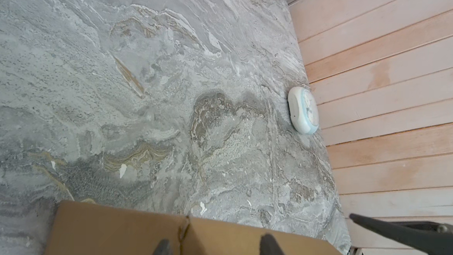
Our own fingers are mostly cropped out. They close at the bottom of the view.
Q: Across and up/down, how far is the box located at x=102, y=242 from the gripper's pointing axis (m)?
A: The alignment correction needed for the box located at x=102, y=242 in the gripper's frame is 0.061 metres to the left and 0.042 metres down.
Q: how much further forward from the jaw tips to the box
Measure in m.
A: The along-axis distance from the fingertips to the box works out to 0.036 metres.
